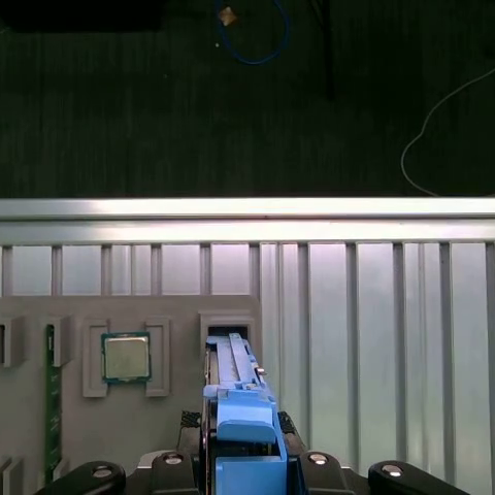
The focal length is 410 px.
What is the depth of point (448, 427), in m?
0.332
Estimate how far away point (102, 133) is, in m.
1.144
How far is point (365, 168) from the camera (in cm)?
116.6
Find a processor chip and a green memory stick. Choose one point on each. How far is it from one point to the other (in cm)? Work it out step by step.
Processor chip: at (127, 357), depth ≈ 30.2 cm
Green memory stick: at (51, 396), depth ≈ 29.4 cm
Difference in the image plane ≈ 6.0 cm
Depth difference = 30.2 - 29.4 = 0.8 cm
Total distance = √(difference in the image plane² + depth difference²) = √(6.0² + 0.8²) = 6.1 cm
